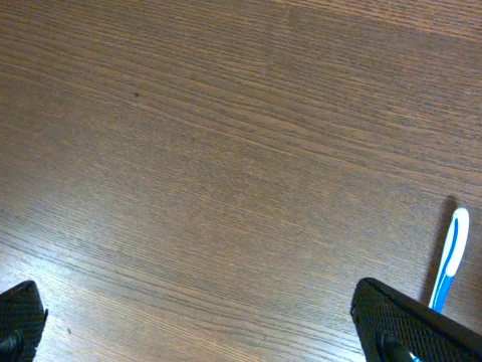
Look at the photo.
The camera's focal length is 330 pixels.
Which way must you shift to be aligned with the toothbrush located at 458,229: left or right?
1) right
2) left
Answer: 1) right
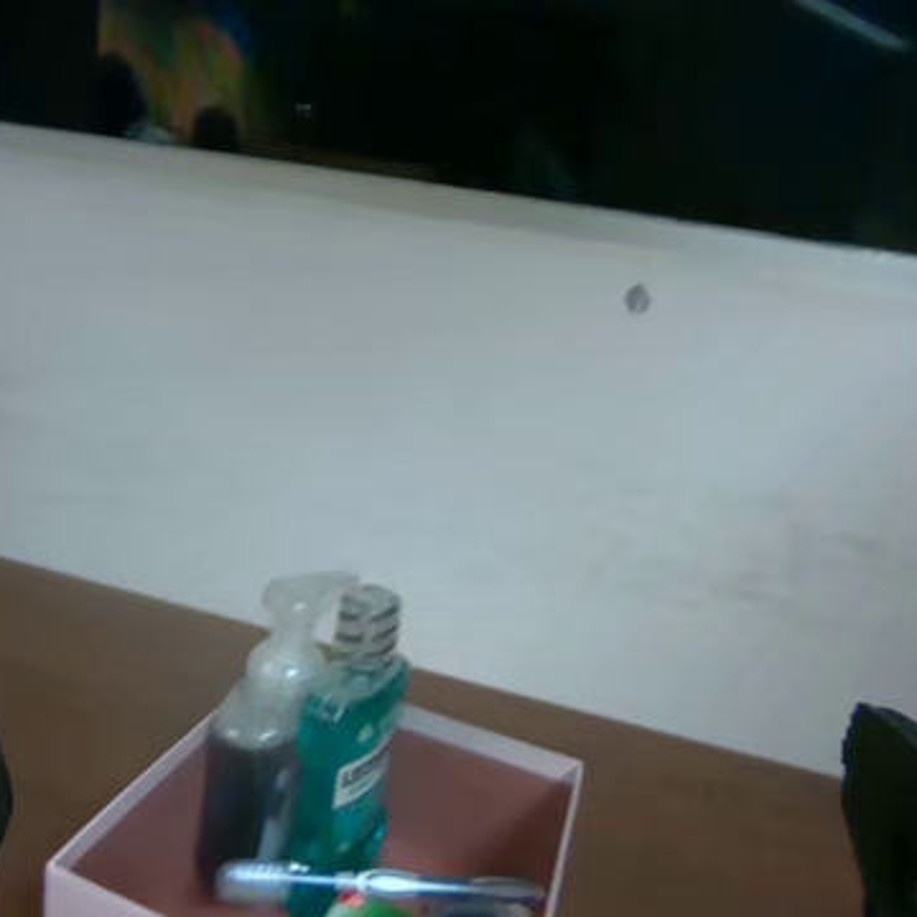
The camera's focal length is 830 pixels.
Which way must you shift to be aligned with the teal Listerine mouthwash bottle located at 357,689: left or right?
1) right
2) left
Answer: 2) left
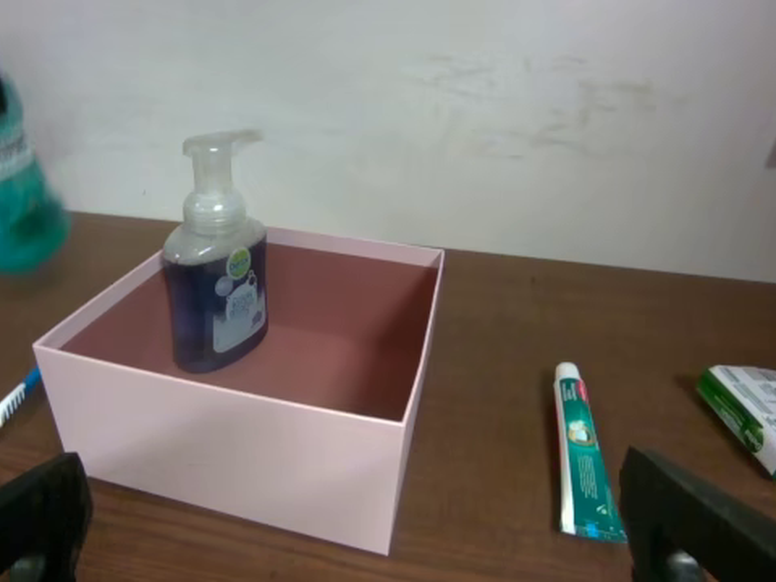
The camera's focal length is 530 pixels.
Which way must you shift to be aligned with the toothpaste tube located at 592,519: left or right?
1) left
2) right
Answer: 2) right
